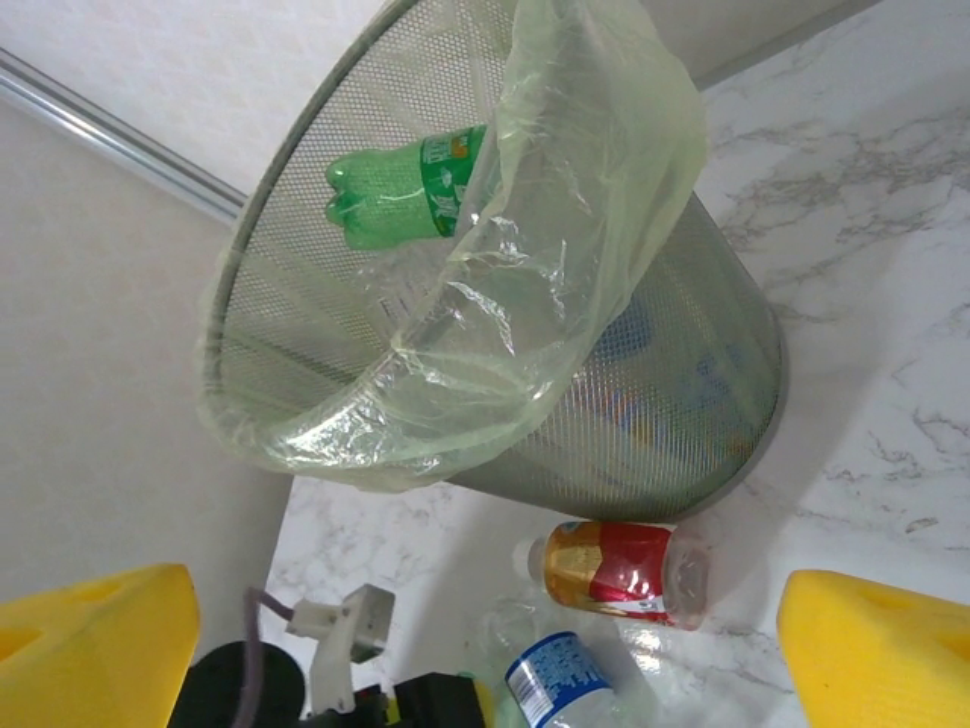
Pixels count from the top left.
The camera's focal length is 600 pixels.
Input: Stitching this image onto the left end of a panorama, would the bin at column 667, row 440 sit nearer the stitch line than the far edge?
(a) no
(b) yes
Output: (b)
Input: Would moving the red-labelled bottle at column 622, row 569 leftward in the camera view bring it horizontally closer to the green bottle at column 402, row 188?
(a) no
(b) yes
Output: (b)
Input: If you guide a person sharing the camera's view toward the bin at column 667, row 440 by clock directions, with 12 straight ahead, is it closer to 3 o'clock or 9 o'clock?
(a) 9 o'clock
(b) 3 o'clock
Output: (b)
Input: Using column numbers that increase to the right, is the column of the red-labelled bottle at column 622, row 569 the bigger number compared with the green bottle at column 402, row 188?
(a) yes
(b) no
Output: (a)
